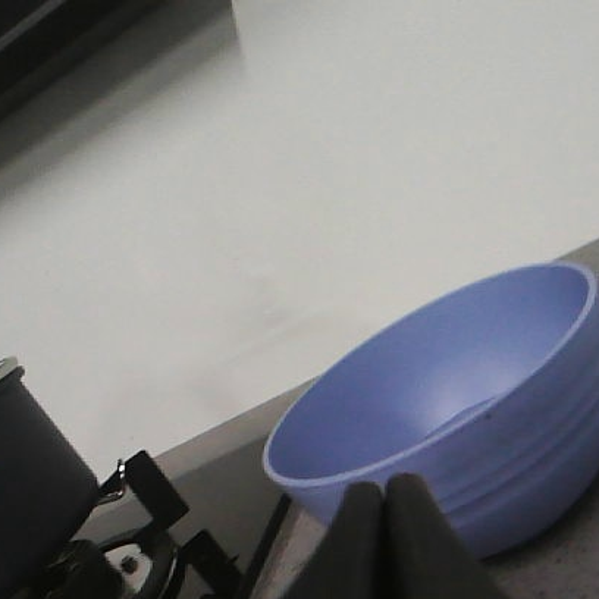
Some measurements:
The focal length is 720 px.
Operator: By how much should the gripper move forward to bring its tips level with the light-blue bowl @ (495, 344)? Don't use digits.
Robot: twenty-two centimetres
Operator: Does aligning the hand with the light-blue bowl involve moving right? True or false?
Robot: true
